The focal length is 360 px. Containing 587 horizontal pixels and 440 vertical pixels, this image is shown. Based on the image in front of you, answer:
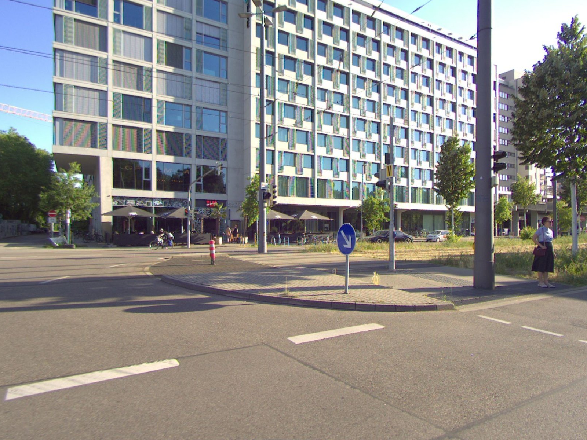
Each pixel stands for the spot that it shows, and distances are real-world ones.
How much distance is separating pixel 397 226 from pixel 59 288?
53.7 metres

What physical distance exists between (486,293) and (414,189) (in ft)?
168

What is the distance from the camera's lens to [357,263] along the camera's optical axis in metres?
12.3

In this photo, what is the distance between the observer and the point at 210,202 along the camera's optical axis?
40.7 m

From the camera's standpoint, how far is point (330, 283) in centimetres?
765

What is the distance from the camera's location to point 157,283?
797cm

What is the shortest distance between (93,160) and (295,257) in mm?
33398

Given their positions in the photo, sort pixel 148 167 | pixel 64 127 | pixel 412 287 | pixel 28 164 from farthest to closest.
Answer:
1. pixel 28 164
2. pixel 148 167
3. pixel 64 127
4. pixel 412 287

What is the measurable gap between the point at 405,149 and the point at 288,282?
5164cm

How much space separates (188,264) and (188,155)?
98.1 feet

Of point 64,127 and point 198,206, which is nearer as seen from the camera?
point 64,127

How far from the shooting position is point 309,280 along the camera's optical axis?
795 cm

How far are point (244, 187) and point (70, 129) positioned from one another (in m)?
17.3

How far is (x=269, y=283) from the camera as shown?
25.0 feet

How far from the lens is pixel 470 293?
7.81m

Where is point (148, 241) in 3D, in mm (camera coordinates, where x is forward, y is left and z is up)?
(32394, 13241, -1933)

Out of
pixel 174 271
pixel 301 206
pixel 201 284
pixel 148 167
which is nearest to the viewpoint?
pixel 201 284

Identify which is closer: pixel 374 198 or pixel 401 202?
pixel 374 198

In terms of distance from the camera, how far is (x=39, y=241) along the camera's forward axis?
1230 inches

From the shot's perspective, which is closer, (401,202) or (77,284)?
(77,284)

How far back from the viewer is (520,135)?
12356 mm

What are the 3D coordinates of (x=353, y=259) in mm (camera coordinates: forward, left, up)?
(13502, -2216, -1426)

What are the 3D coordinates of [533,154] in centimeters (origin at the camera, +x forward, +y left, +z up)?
(1235, -792, 209)
